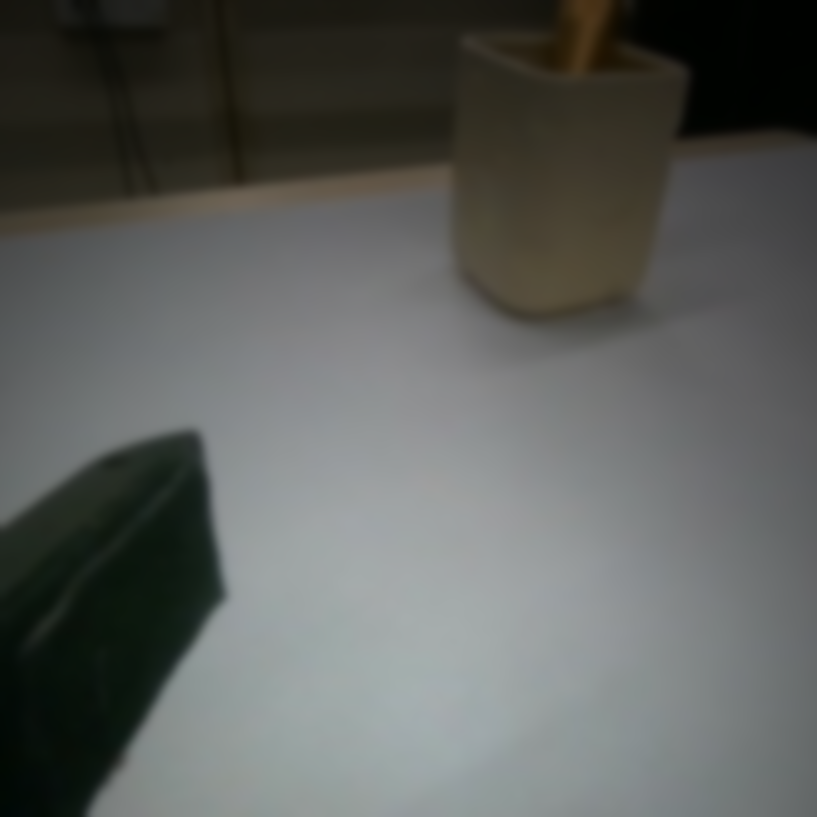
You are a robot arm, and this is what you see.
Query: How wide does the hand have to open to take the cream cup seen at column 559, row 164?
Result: 9.5 cm
